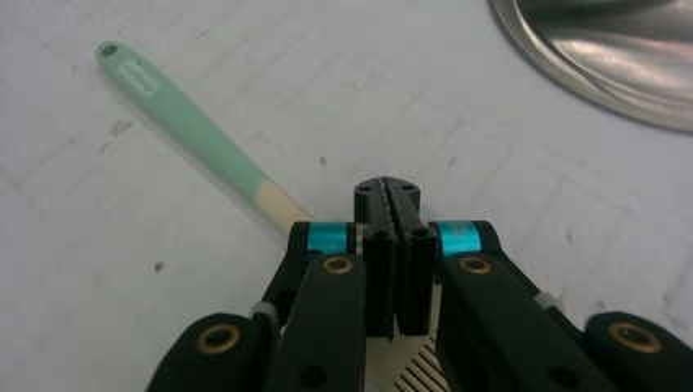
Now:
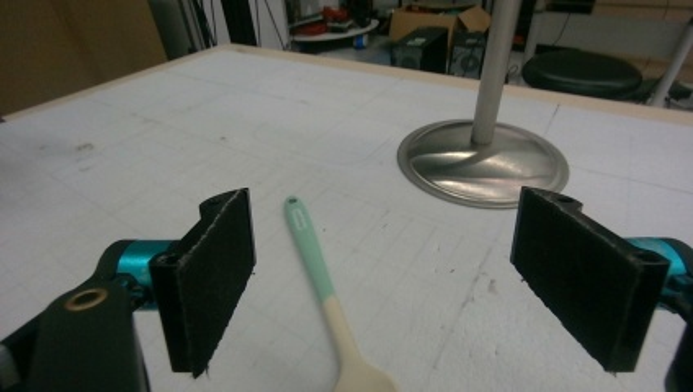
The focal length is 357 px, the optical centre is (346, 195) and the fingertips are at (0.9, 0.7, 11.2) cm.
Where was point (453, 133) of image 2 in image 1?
out of view
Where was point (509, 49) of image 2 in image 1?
out of view
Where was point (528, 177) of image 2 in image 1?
out of view
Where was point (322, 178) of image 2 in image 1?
[328, 28]
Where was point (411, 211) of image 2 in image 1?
[510, 127]
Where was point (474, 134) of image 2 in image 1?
out of view
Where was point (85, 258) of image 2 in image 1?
out of view
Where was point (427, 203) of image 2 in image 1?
[548, 109]
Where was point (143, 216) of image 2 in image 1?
out of view
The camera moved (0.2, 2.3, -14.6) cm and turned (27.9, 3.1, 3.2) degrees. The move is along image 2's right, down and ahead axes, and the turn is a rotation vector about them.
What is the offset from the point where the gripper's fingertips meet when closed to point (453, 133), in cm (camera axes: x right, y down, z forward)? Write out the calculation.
Same point in image 1: out of view, so can't triangulate
Estimated depth ≈ 35.1 cm
Right of the camera = (x − centre x) × depth ÷ focal length = (453 − 346) × 35.1 ÷ 357 = 10.5 cm
Down from the camera = (y − centre y) × depth ÷ focal length = (133 − 195) × 35.1 ÷ 357 = -6.1 cm
From the fingertips = (right, down, depth) − fingertips = (10.5, -6.1, 35.1) − (0.9, 0.7, 11.2) = (9.6, -6.8, 23.9) cm
If I closed now, would that point be between the fingertips? no
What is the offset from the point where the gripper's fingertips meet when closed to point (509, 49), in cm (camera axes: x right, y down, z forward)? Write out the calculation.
Same point in image 1: out of view, so can't triangulate
Estimated depth ≈ 26.1 cm
Right of the camera ≈ 12.0 cm
Down from the camera ≈ -10.8 cm
From the fingertips = (right, down, depth) − fingertips = (12.0, -10.8, 26.1) − (0.9, 0.7, 11.2) = (11.1, -11.5, 14.9) cm
If I closed now, would that point be between the fingertips? no
